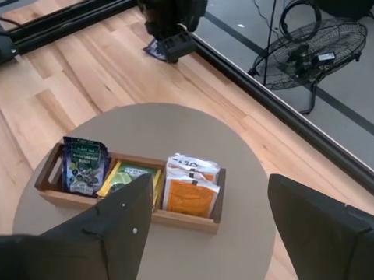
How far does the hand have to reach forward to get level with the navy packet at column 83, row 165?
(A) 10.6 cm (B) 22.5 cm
(B) 22.5 cm
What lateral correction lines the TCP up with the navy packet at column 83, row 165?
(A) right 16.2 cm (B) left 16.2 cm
(B) left 16.2 cm
